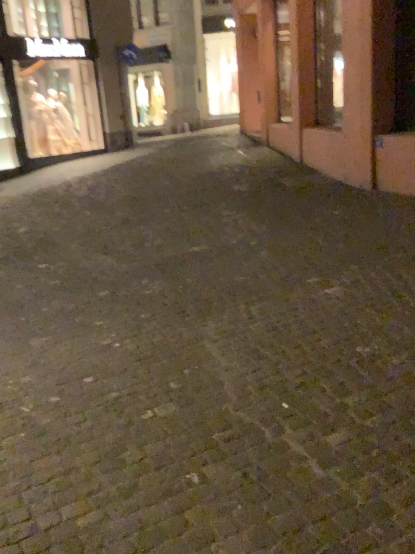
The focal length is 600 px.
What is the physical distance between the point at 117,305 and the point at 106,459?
2.24 meters

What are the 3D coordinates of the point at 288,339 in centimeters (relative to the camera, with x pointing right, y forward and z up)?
(48, 354, -37)

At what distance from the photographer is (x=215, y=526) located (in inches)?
79.4

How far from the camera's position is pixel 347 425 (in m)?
2.53

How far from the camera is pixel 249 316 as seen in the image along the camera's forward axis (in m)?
4.01

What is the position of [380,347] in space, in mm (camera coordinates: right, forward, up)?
(936, 3249, -382)

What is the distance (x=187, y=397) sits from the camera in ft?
9.87

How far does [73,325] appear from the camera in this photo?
4.40m

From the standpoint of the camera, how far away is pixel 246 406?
2833 mm

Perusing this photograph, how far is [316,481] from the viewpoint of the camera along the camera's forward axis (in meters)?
2.18

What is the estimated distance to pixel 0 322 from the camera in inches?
186

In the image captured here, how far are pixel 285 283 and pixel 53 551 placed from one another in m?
2.96

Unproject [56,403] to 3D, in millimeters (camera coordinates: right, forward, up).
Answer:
(-810, 3158, -679)

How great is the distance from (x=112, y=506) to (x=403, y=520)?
3.37ft

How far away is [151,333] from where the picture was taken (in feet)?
13.1

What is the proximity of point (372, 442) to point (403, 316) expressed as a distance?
1425mm

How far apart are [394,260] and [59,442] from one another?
10.1ft
